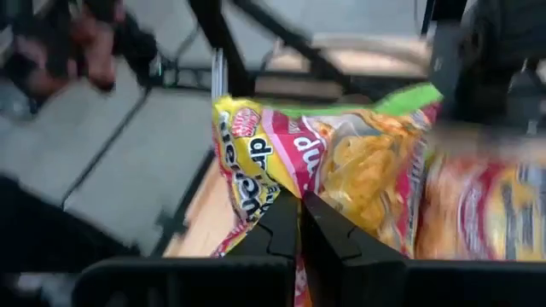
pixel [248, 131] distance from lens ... 0.111 m
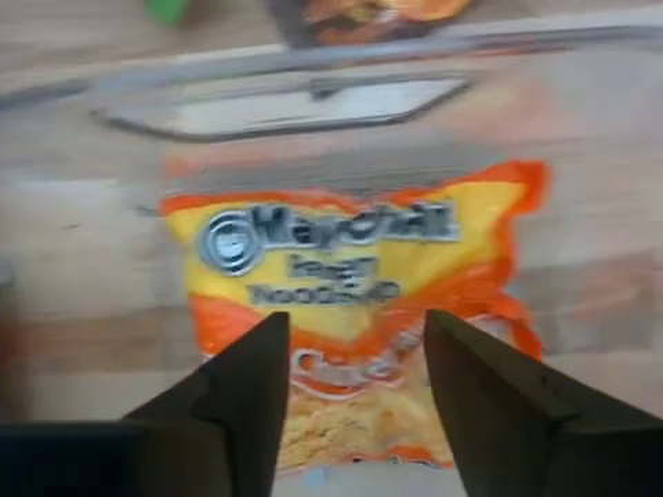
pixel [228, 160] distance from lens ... 0.184 m
